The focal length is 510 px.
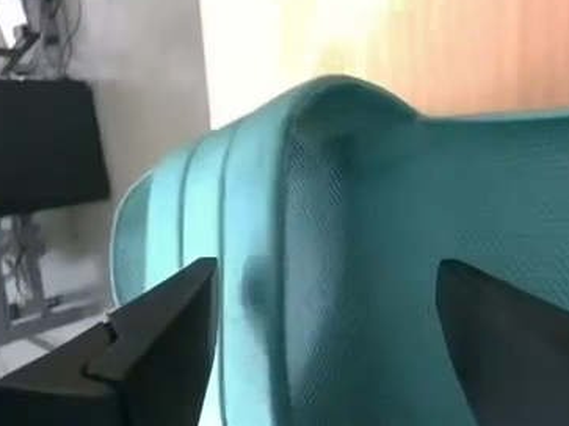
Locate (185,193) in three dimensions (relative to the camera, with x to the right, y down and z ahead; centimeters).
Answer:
(-2.7, -0.6, 14.1)

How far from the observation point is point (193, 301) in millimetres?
85

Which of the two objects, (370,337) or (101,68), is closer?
(370,337)

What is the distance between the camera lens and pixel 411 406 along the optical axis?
0.145m

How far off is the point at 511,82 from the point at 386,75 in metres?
0.041

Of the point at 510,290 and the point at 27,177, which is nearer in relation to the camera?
the point at 510,290

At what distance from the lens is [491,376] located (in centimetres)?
8.5

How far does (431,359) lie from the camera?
143 millimetres

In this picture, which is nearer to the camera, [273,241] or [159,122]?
[273,241]

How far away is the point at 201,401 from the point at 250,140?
6.0 cm

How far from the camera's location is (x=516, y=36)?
136 millimetres

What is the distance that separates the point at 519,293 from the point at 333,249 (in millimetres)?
66

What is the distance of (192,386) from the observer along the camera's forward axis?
8.6 cm

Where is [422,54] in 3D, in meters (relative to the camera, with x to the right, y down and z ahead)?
(0.043, -0.050, 0.156)

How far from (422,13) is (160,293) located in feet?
0.392

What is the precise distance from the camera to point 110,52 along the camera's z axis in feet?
7.207

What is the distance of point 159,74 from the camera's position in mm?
1963

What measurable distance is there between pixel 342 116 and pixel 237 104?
0.094m

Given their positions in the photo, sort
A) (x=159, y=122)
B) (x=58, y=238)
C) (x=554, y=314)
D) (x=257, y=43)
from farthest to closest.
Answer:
(x=58, y=238)
(x=159, y=122)
(x=257, y=43)
(x=554, y=314)

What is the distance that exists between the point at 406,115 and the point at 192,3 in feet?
5.932

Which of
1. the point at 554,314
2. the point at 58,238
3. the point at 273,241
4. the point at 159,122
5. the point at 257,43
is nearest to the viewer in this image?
the point at 554,314

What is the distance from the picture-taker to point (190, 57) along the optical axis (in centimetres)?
181.5

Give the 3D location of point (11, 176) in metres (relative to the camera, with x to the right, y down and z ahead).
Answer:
(-1.137, -0.154, 2.096)
